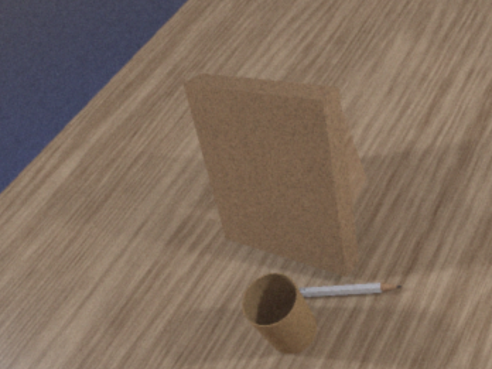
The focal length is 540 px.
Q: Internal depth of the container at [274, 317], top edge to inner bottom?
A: 45 mm
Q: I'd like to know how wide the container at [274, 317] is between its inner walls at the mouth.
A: 41 mm
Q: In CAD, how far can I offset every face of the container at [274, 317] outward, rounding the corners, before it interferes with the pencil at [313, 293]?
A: 6 mm
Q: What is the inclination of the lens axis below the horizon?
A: 43°
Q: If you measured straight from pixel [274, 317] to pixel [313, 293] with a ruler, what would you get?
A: 36 mm
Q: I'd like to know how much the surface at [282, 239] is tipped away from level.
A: 71°
